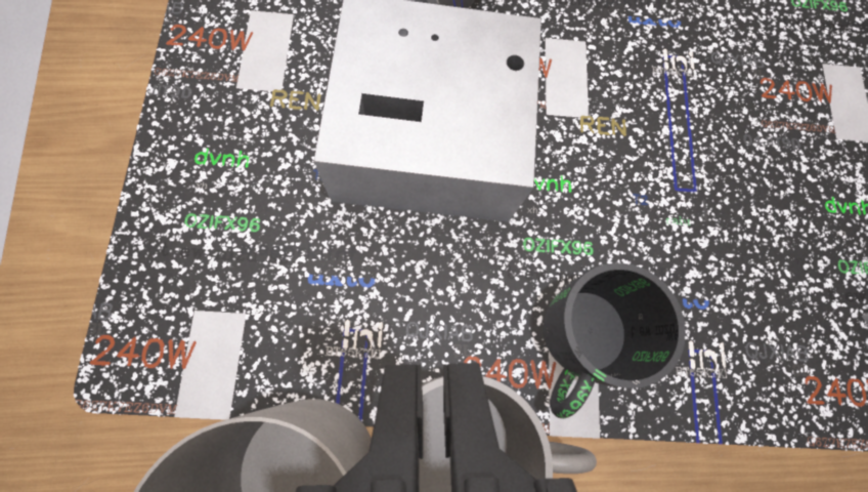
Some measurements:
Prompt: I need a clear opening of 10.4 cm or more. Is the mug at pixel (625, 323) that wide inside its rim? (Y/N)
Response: N

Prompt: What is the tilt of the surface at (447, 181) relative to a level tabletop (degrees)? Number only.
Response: 89

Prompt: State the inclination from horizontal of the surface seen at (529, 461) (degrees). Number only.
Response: 88

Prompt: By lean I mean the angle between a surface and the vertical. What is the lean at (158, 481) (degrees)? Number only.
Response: 0

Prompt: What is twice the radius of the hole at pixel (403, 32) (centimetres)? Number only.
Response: 0.7

